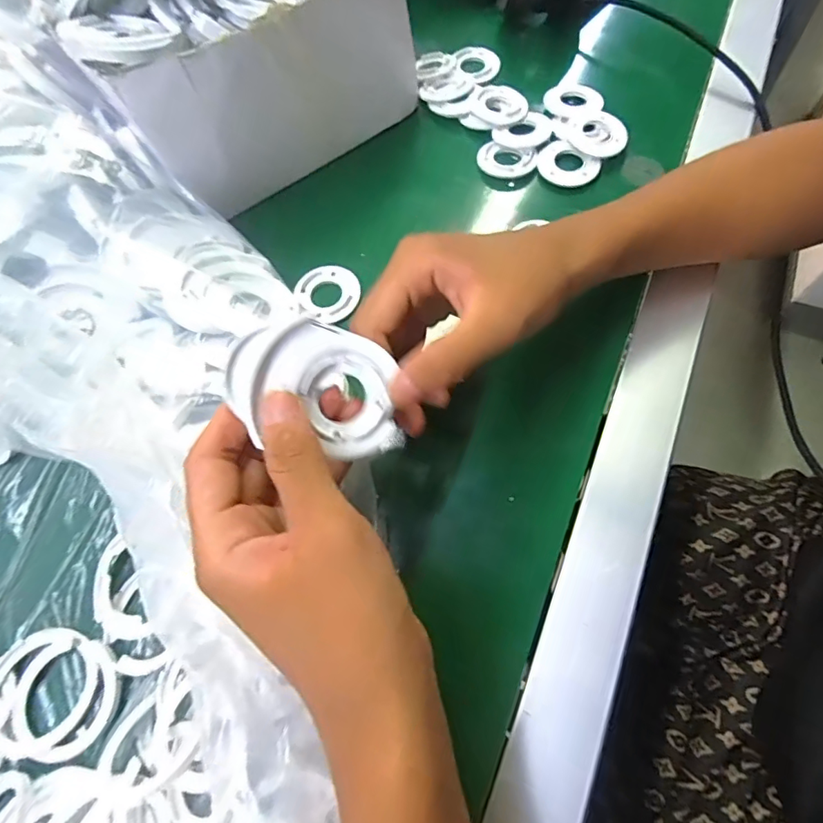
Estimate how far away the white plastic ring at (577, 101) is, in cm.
38.2
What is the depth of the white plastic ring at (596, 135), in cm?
36.5
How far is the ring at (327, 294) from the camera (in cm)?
33.2
